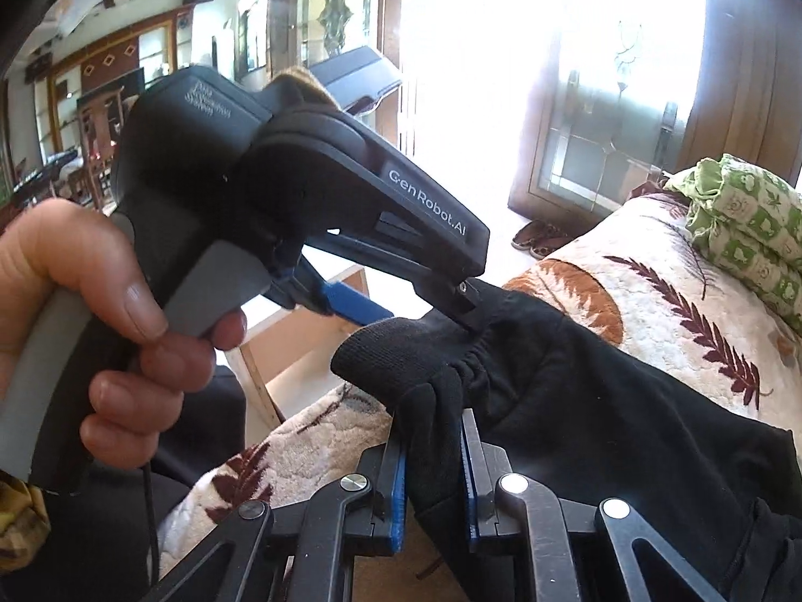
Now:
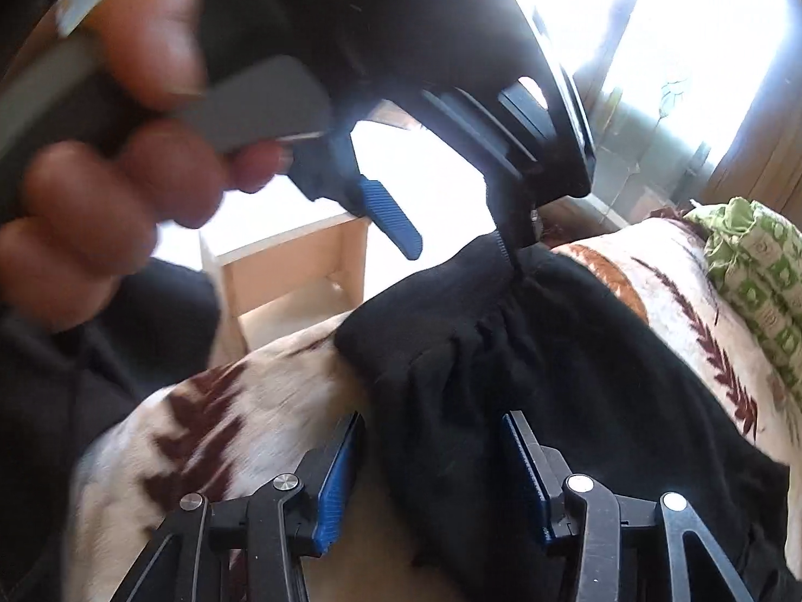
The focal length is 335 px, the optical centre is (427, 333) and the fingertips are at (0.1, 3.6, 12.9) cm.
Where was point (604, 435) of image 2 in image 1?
[572, 446]
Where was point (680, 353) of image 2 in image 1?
[658, 346]
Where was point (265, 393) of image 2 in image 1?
[285, 465]
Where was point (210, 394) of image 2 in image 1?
[244, 473]
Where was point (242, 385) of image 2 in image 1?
[266, 461]
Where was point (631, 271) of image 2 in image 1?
[604, 272]
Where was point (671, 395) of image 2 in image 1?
[632, 400]
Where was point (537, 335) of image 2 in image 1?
[505, 369]
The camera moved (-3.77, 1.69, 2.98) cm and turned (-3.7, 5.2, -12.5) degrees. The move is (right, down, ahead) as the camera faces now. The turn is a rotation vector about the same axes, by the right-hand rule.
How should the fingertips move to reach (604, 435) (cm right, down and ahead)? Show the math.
In image 1: (572, 446)
Lens distortion: too large to triangulate
Estimated depth ≈ 12.3 cm
Right of the camera ≈ 7.5 cm
Down from the camera ≈ 4.3 cm
Offset = (right, down, depth) - fingertips = (7.5, 4.3, 12.3) - (0.1, 3.6, 12.9) = (7.4, 0.7, -0.6) cm
If I closed now, would that point be between the fingertips? no
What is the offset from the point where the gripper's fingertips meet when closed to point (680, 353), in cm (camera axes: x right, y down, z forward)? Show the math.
In image 1: (658, 346)
Lens distortion: too large to triangulate
Estimated depth ≈ 20.5 cm
Right of the camera ≈ 19.6 cm
Down from the camera ≈ 1.5 cm
Offset = (right, down, depth) - fingertips = (19.6, 1.5, 20.5) - (0.1, 3.6, 12.9) = (19.5, -2.1, 7.6) cm
If I closed now, would that point be between the fingertips? no
